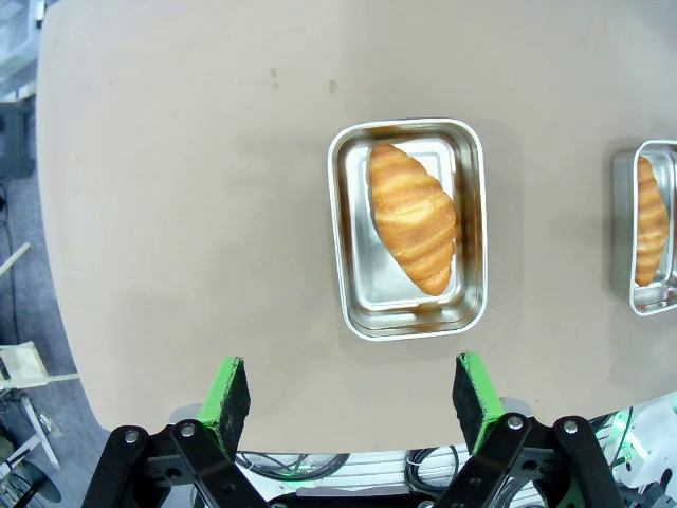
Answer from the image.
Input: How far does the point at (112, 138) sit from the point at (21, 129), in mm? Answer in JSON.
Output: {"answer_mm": 1331}
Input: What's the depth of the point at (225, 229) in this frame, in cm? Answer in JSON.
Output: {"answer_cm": 37.3}
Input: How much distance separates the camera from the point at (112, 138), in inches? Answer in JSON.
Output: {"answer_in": 14.0}
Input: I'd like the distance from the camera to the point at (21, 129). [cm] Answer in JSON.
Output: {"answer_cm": 110.5}
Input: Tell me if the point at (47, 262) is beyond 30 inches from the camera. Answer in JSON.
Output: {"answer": true}
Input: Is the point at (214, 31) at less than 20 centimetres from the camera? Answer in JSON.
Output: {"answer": false}
